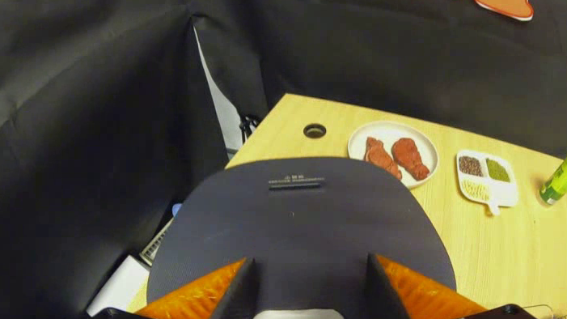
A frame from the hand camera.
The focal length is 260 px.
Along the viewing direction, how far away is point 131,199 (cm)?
79.5 centimetres
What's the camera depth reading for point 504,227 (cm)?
35.4 centimetres
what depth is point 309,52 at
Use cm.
70.4 centimetres
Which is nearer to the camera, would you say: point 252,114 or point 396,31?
Point 396,31
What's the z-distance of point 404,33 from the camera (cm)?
51.4 centimetres
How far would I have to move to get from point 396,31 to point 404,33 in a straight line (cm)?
1.9 centimetres
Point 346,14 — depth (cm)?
55.3 centimetres
